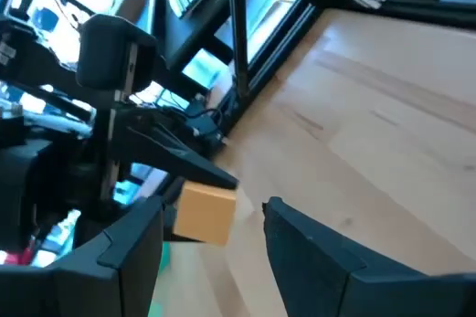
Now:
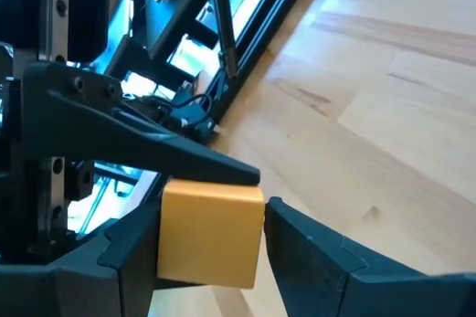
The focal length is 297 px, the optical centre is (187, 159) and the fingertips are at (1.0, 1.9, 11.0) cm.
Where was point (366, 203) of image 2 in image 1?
[341, 214]
